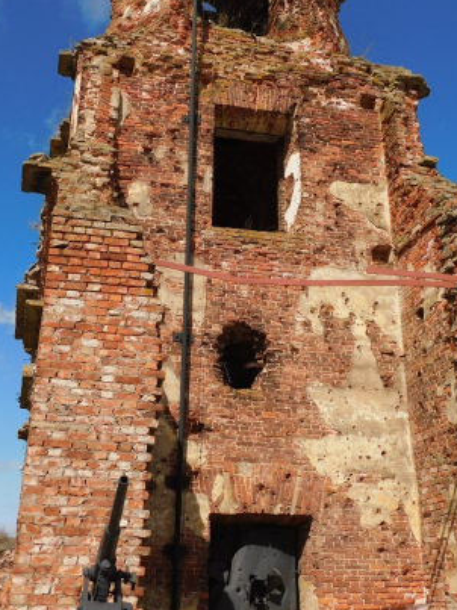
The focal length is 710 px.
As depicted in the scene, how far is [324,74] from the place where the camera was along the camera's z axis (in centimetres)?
905

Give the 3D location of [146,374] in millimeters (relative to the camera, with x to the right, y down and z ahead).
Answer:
(-669, 559, 5820)

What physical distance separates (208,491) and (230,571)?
2.65 feet

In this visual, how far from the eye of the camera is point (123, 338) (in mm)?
5907

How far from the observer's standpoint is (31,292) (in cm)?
822

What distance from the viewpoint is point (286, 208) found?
8705 mm

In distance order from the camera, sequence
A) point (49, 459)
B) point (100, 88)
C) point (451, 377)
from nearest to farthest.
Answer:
1. point (49, 459)
2. point (451, 377)
3. point (100, 88)

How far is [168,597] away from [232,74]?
597 cm

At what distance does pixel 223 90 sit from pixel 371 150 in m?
2.03

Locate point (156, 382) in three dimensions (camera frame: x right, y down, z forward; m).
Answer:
(-0.58, 0.62, 5.82)

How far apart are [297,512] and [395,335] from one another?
7.37 feet

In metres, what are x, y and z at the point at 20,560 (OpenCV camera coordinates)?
(-1.46, 1.78, 5.15)

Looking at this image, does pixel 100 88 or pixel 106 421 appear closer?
pixel 106 421

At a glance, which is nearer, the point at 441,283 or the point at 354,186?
the point at 441,283

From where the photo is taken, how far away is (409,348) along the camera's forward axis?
7735 millimetres

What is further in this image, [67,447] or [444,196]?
[444,196]

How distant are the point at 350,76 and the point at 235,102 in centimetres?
170

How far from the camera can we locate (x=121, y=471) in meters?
5.51

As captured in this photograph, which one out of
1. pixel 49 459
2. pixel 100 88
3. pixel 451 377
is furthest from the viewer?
pixel 100 88

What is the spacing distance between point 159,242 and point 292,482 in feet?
9.22

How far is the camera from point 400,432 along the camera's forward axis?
24.7 ft

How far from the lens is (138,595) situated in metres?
5.45

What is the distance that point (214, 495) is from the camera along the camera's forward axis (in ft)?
22.3
